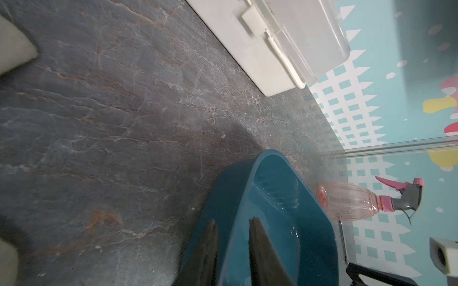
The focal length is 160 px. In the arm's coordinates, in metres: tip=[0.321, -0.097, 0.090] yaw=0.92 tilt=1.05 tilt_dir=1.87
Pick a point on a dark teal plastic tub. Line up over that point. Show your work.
Dark teal plastic tub: at (260, 188)
Going straight down, the gripper lands at: (171, 217)
Gap right in the picture ≈ 0.123 m
Gap up in the picture ≈ 0.026 m
Picture right, in the arm's axes = (cos(yaw), sin(yaw)) = (cos(0.92), sin(0.92)) = (0.606, 0.796)
Picture up, in the arm's axes = (-sin(yaw), cos(yaw)) = (-0.796, 0.606)
Move = gap right · picture right + gap up · picture up = 0.123 · (0.606, 0.796) + 0.026 · (-0.796, 0.606) = (0.054, 0.114) m
Target = tip + move = (0.321, -0.097) + (0.054, 0.114) = (0.375, 0.017) m
Distance to move = √(0.054² + 0.114²) = 0.126 m
Lined up before moving (within 0.02 m)? 0.126 ≥ 0.02, so no
